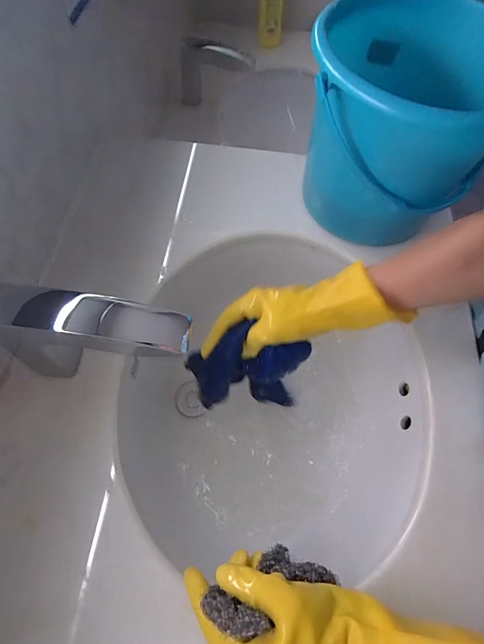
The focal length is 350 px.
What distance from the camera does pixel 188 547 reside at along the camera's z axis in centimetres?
45.3

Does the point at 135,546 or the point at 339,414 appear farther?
the point at 339,414

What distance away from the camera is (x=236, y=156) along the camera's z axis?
0.60 meters

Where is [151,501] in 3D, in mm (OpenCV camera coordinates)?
(-127, 252, 497)

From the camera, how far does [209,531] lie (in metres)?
0.47

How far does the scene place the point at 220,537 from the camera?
465 millimetres

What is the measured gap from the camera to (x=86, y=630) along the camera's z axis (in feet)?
1.08

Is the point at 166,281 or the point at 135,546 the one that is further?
the point at 166,281

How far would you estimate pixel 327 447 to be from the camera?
20.57 inches

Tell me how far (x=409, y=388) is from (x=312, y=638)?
0.31 meters

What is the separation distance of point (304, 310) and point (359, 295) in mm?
58

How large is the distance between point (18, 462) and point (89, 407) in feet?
0.29

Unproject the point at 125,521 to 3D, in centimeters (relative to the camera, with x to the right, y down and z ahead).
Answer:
(-12.5, 21.4, 38.0)

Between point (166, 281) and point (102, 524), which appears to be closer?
point (102, 524)

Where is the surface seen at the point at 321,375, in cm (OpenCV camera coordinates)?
(12.5, 8.5, 55.7)

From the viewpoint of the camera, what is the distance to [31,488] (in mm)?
376

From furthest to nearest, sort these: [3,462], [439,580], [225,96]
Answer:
[225,96]
[3,462]
[439,580]

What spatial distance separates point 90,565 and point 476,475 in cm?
42.4

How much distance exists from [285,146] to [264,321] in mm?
994

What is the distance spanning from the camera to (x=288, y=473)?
0.51 metres

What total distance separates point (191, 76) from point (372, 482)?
94.8cm

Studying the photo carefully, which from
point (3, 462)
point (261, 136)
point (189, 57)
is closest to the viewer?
point (3, 462)

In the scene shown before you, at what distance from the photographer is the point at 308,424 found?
0.55m
